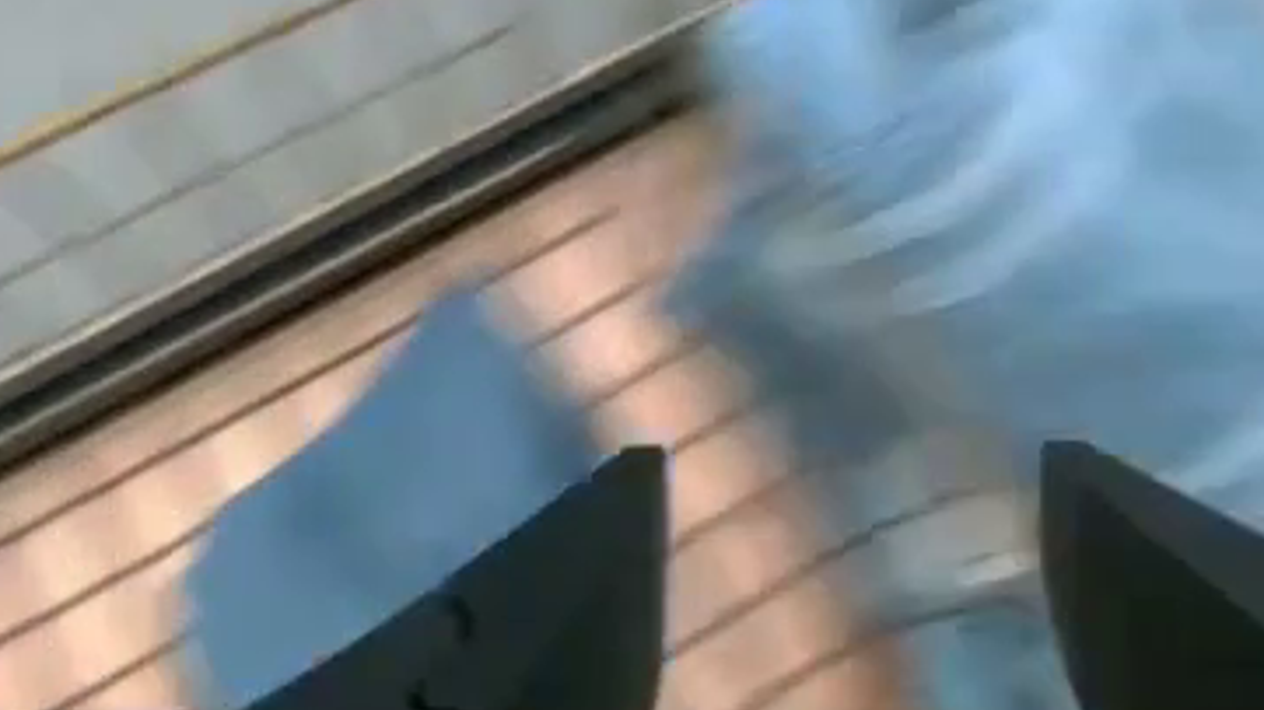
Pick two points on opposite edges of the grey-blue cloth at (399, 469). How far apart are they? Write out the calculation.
True span ≈ 11.1 cm
Edges: (186, 627), (544, 364)
Span in pixels = sqrt((544 - 186)^2 + (627 - 364)^2) = 444 px
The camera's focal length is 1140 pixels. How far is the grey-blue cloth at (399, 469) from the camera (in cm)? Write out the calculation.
Distance from the camera = focal length * true span / span in pixels = 1140 * 11.1 / 444 = 28.5 cm
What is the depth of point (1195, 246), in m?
0.227
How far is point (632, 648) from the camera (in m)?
0.087
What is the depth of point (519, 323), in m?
0.336
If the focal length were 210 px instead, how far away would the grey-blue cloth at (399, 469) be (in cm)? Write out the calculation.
Distance from the camera = focal length * true span / span in pixels = 210 * 11.1 / 444 = 5.2 cm
